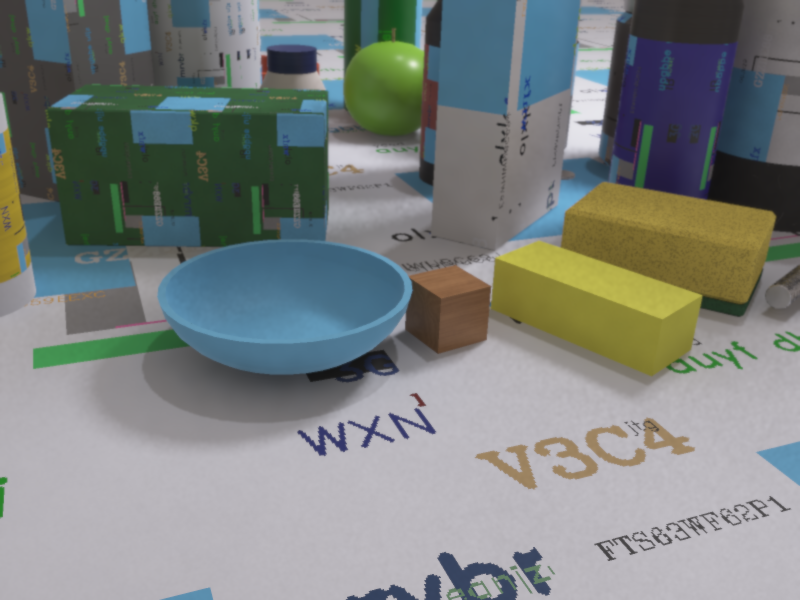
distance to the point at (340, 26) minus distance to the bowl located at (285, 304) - 92.3 cm
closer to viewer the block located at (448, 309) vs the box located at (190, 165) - the block
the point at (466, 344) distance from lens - 34.2 cm
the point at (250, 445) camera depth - 27.4 cm
